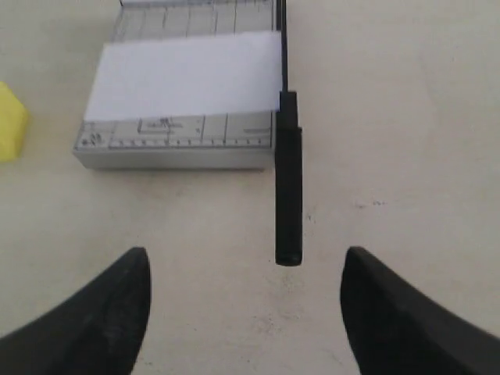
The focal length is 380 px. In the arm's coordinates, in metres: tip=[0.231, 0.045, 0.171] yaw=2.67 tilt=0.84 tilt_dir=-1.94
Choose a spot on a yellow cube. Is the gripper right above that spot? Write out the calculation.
Yellow cube: at (14, 115)
Going straight down, the gripper lands at: (268, 330)
Gap right in the image ~ -0.251 m
Gap up in the image ~ 0.199 m
Image right, in the arm's axes = (cos(yaw), sin(yaw)) = (cos(2.67), sin(2.67)) = (-0.891, 0.454)
Image up, in the arm's axes = (-sin(yaw), cos(yaw)) = (-0.454, -0.891)
Move = gap right * image right + gap up * image up = -0.251 * (-0.891, 0.454) + 0.199 * (-0.454, -0.891) = (0.133, -0.291) m
Goal = tip + move = (0.231, 0.045) + (0.133, -0.291) = (0.364, -0.246) m
Distance to move = sqrt(0.133**2 + (-0.291)**2) = 0.320 m
Lined up (within 0.02 m)? 0.320 >= 0.02, so no
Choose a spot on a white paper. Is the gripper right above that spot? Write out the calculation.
White paper: at (211, 74)
Going straight down, the gripper lands at: (268, 330)
Gap right in the image ~ -0.051 m
Gap up in the image ~ 0.225 m
Image right, in the arm's axes = (cos(yaw), sin(yaw)) = (cos(2.67), sin(2.67)) = (-0.891, 0.454)
Image up, in the arm's axes = (-sin(yaw), cos(yaw)) = (-0.454, -0.891)
Move = gap right * image right + gap up * image up = -0.051 * (-0.891, 0.454) + 0.225 * (-0.454, -0.891) = (-0.057, -0.224) m
Goal = tip + move = (0.231, 0.045) + (-0.057, -0.224) = (0.174, -0.179) m
Distance to move = sqrt((-0.057)**2 + (-0.224)**2) = 0.231 m
Lined up (within 0.02 m)? 0.231 >= 0.02, so no
